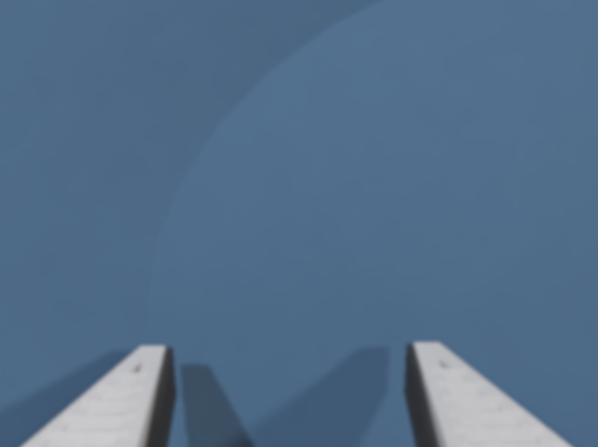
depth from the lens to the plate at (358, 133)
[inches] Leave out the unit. 5.5
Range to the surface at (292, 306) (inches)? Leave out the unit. 6.2
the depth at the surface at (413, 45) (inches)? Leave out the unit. 5.2
